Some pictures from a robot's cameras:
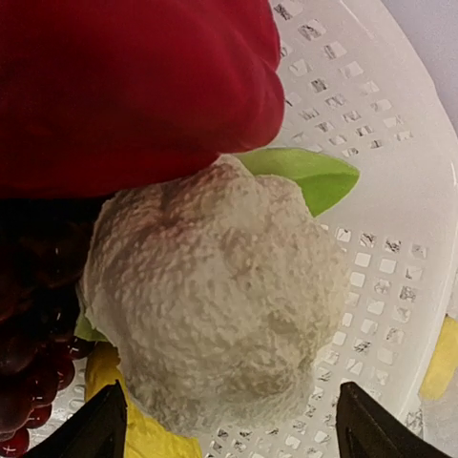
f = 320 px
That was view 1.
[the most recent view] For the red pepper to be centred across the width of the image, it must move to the right.
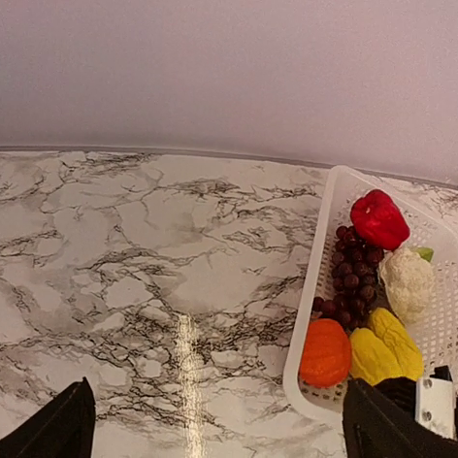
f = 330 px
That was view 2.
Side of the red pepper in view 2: right.
